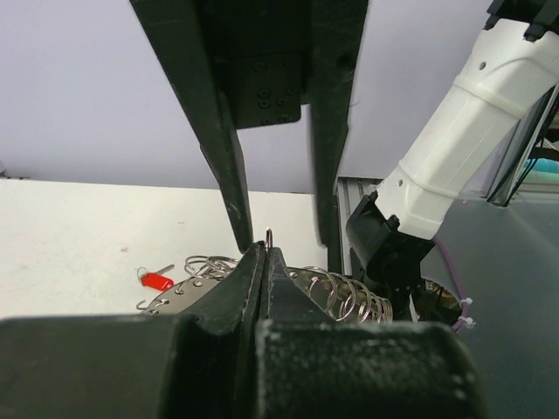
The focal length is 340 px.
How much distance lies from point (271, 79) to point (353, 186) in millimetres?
533

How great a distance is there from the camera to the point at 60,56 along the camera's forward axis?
0.599 m

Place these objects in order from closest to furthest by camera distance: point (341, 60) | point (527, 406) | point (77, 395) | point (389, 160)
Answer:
1. point (77, 395)
2. point (341, 60)
3. point (527, 406)
4. point (389, 160)

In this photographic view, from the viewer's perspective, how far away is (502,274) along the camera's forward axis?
0.491 metres

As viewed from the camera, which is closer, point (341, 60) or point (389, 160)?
point (341, 60)

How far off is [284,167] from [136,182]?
1.065ft

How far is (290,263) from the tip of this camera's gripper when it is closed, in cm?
36.8

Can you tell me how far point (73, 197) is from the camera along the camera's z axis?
64.9 centimetres

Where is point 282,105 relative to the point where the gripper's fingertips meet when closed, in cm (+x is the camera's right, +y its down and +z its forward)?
(0.8, -7.4, 3.1)

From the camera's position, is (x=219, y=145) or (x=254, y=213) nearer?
(x=219, y=145)

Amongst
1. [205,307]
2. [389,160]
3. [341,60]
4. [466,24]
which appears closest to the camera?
[205,307]

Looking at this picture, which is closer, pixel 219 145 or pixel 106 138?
pixel 219 145

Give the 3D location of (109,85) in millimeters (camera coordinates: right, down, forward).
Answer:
(-307, -234, 621)

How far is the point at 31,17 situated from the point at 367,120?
59.2 cm

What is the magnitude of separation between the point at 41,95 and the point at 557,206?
38.72 inches

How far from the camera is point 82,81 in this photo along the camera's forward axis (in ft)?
2.039

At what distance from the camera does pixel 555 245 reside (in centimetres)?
53.8

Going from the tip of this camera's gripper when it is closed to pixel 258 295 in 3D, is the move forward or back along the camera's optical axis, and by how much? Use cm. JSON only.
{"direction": "back", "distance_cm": 5.7}

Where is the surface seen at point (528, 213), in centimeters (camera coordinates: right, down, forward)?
(44.6, 0.0, 60.2)

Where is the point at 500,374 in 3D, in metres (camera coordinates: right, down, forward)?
(0.246, 0.178, 0.373)

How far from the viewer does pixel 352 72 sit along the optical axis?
135 mm

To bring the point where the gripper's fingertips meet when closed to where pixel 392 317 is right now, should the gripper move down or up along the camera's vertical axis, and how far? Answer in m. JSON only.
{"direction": "down", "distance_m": 0.106}

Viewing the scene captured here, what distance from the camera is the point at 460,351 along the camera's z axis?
32mm

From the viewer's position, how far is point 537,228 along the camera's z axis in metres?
0.572

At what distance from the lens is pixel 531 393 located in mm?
358

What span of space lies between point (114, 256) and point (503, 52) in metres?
0.533

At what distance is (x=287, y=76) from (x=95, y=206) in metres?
0.573
